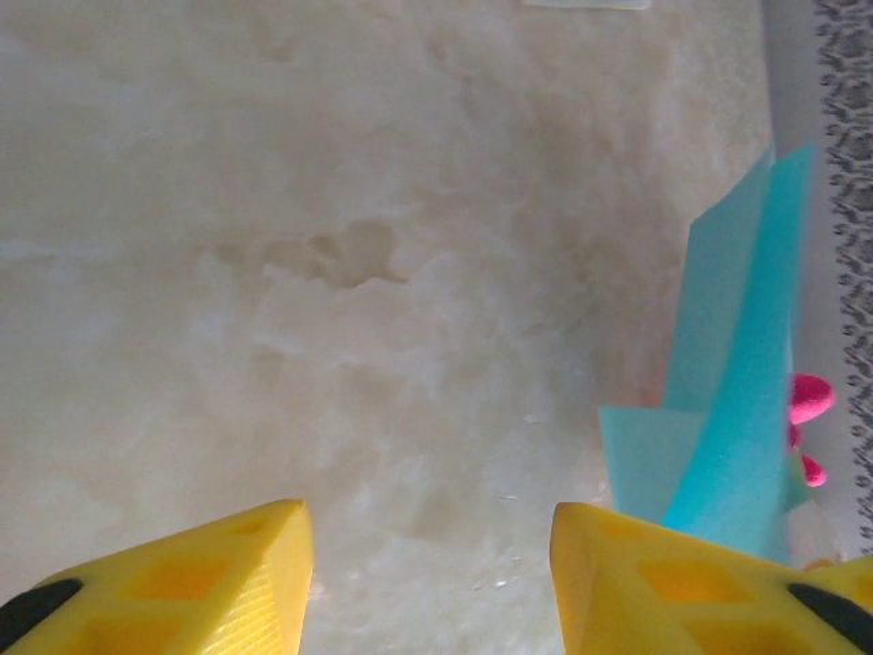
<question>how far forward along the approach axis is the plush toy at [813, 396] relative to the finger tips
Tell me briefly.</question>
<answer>Roughly 0.254 meters.</answer>
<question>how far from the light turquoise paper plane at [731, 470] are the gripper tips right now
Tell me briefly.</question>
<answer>Close to 0.169 meters.</answer>
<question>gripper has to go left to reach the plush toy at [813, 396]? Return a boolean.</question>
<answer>false</answer>
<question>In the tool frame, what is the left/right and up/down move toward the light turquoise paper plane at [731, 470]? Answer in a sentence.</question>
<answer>The gripper should go 0.119 meters to the right and 0.070 meters down.</answer>
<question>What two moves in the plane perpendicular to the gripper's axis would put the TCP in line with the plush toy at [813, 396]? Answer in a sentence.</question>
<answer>To center the plush toy at [813, 396] on the tool axis, the gripper moves 0.273 meters to the right and 0.136 meters down.</answer>
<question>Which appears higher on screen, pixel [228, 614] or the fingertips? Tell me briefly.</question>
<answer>The fingertips are higher in the image.</answer>
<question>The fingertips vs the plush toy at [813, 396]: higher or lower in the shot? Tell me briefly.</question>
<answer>In the shot, the fingertips appear lower than the plush toy at [813, 396].</answer>
